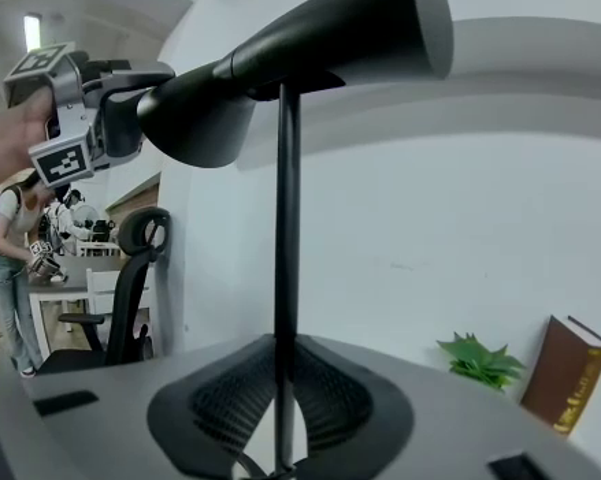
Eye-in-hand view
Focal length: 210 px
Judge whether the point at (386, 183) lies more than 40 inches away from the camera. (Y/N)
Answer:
N
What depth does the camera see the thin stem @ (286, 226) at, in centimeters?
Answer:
10.3 centimeters
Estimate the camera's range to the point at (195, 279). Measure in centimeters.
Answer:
63.6 centimeters
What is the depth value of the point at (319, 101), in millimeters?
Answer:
526 millimeters
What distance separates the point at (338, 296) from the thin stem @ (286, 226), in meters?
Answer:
0.440 meters
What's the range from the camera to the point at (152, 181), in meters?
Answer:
1.210 meters
